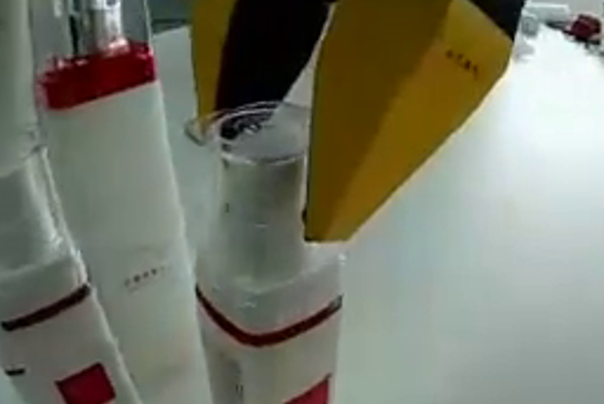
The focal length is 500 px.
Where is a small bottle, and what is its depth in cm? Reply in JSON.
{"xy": [265, 284], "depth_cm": 9.6}
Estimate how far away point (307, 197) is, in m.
0.083
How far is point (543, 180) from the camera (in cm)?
35.1
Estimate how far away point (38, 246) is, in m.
0.101
